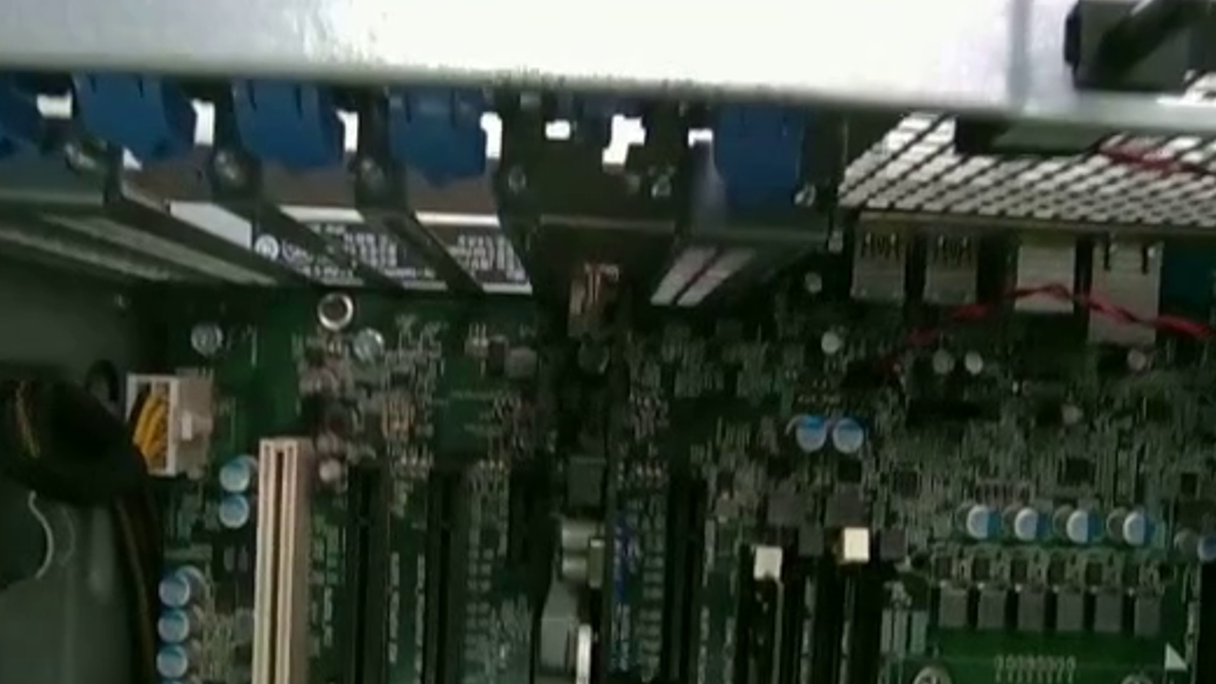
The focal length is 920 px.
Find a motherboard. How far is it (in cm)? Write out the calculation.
Pixel: (815, 526)
Edges: (166, 562), (1204, 584)
Apparent size = √((1204 - 166)² + (584 - 562)²) = 1038 px
Physical size ≈ 27.3 cm
Distance from the camera = focal length × physical size / apparent size = 920 × 27.3 / 1038 = 24.2 cm
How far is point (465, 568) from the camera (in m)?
0.239
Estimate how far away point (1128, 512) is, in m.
0.240
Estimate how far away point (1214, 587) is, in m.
0.242
